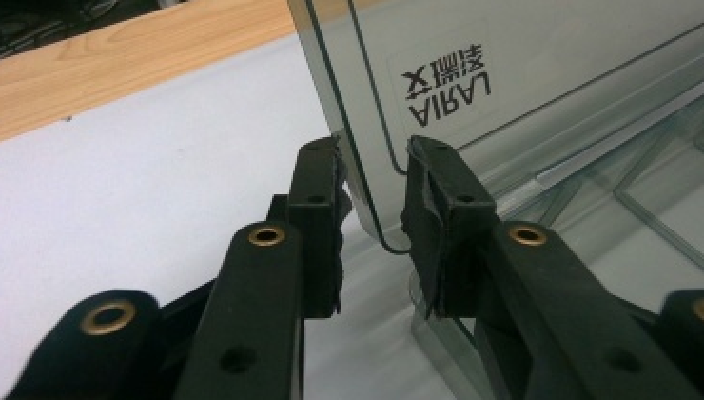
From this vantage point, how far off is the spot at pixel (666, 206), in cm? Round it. approx. 15cm
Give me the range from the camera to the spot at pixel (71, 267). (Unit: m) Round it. approx. 0.14m
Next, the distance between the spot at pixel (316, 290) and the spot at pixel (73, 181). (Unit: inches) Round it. approx. 5in
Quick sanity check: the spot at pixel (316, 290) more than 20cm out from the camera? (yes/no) no
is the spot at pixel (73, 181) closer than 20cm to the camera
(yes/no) yes
